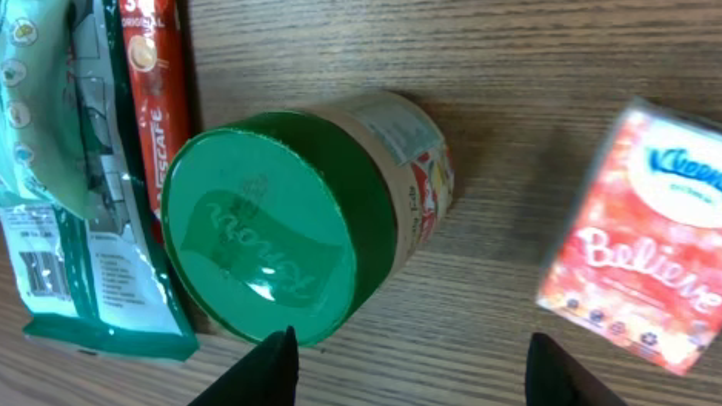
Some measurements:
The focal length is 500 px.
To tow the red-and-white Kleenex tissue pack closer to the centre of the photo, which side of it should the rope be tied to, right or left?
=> left
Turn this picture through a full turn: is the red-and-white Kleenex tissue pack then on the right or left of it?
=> right
